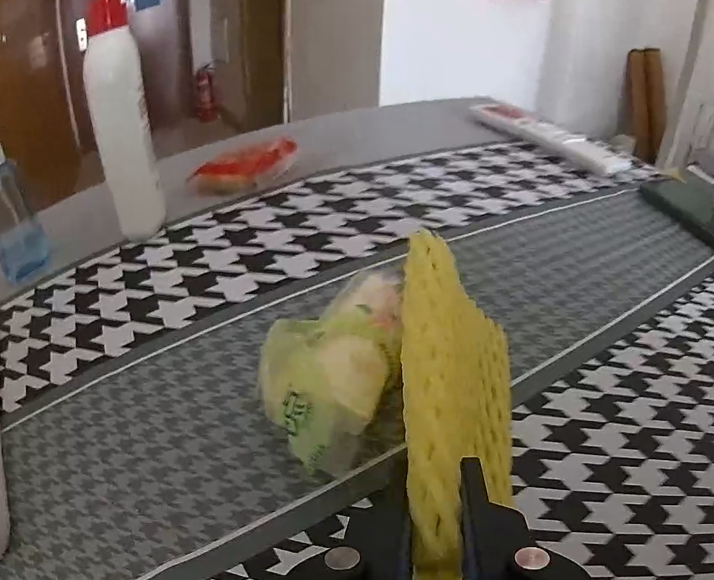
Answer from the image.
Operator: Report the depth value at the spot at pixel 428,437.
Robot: I'd say 10.1 centimetres.
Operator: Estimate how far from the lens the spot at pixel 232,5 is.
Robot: About 238.9 centimetres from the camera.
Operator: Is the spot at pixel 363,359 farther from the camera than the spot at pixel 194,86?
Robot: No
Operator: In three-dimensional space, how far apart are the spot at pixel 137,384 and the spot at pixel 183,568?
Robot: ~9.3 centimetres
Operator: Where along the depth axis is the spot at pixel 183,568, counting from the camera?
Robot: Estimated at 12.1 centimetres.
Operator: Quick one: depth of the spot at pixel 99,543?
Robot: That's 12.7 centimetres.
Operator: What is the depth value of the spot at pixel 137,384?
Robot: The depth is 18.8 centimetres.
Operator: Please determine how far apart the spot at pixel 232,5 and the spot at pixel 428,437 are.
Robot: My estimate is 309.2 centimetres.
